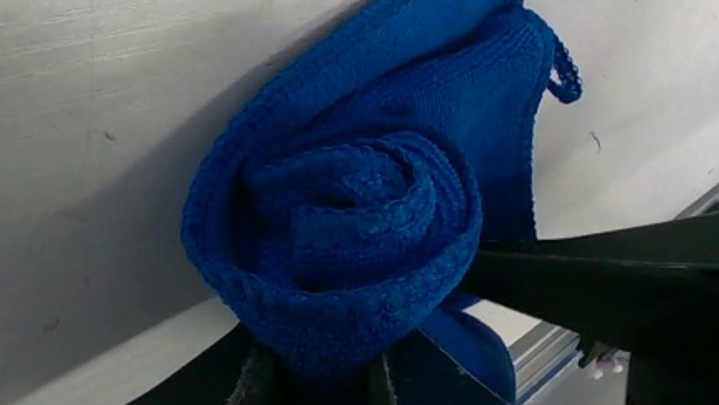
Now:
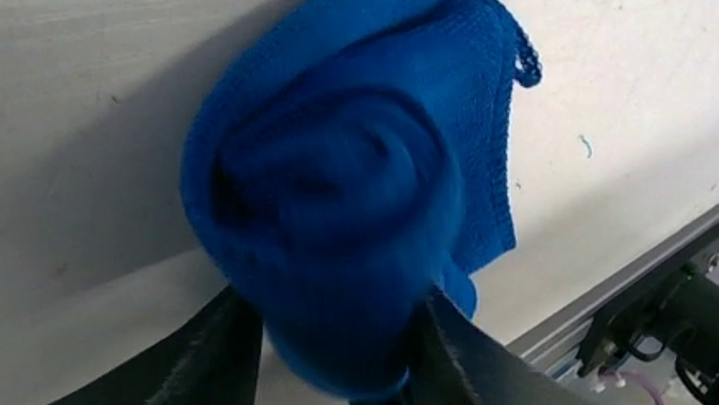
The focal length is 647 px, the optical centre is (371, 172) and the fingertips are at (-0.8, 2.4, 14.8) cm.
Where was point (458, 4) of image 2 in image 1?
[499, 22]
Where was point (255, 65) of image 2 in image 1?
[281, 94]
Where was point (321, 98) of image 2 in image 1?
[348, 131]
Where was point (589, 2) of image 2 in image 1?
out of view
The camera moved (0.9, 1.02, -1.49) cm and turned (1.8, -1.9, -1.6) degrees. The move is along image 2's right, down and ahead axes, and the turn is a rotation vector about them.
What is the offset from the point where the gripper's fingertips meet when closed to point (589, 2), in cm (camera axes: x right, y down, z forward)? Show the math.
In image 1: out of view, so can't triangulate
Depth by eye ≈ 21.7 cm
Right of the camera = (x - centre x) × depth / focal length = (589 - 371) × 21.7 / 647 = 7.3 cm
Down from the camera = (y - centre y) × depth / focal length = (2 - 172) × 21.7 / 647 = -5.7 cm
Offset = (right, down, depth) - fingertips = (7.3, -5.7, 21.7) - (-0.8, 2.4, 14.8) = (8.1, -8.1, 6.9) cm
Between the fingers? no
